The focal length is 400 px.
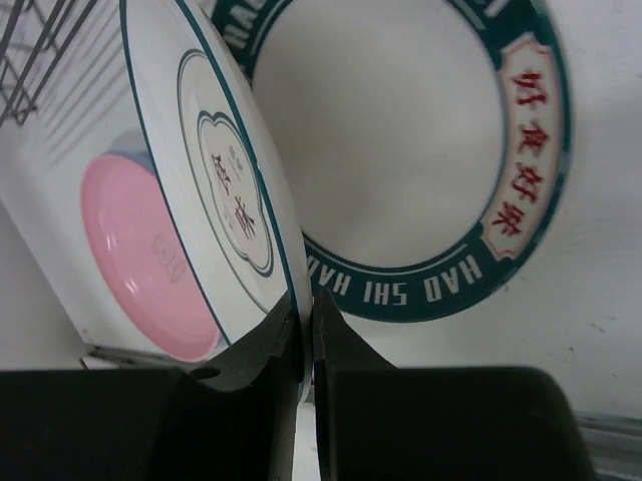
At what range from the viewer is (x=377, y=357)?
77mm

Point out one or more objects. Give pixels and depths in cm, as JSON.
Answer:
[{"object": "teal-lettered plate", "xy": [401, 140], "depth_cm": 19.4}, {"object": "white plate", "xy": [227, 190], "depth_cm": 18.6}]

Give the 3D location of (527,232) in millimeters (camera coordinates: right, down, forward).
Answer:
(90, -3, 170)

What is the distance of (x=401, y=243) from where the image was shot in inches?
8.55

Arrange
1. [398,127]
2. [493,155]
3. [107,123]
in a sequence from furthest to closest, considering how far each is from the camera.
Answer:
[107,123]
[398,127]
[493,155]

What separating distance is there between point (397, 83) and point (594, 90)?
0.078 meters

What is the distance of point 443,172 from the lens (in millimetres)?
188

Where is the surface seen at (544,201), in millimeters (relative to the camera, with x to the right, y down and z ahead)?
(93, -15, 163)

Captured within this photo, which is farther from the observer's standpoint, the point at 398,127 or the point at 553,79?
the point at 398,127

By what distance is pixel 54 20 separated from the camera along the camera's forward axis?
338 mm

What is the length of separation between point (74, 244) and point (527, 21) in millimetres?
574

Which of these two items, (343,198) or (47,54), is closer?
(343,198)

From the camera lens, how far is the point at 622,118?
14.1 cm

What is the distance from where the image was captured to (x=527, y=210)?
16.8 cm

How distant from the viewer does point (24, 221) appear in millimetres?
638

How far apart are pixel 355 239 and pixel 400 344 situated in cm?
7.3

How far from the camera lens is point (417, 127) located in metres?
0.187

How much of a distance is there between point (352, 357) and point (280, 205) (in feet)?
0.157
